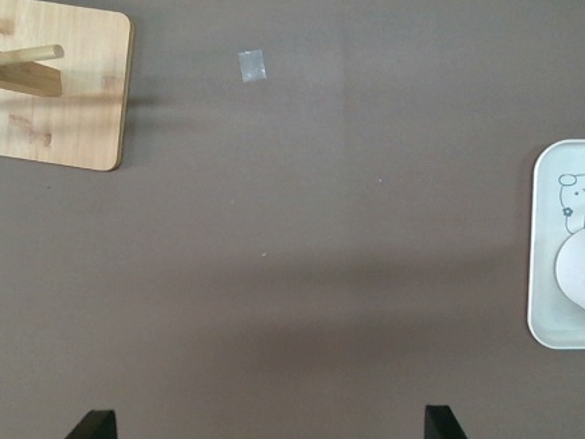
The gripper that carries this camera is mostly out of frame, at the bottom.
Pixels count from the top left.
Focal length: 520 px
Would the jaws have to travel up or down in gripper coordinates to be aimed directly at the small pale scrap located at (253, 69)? up
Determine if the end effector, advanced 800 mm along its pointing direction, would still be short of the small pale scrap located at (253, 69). No.
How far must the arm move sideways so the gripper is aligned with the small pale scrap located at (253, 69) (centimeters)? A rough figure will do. 4 left
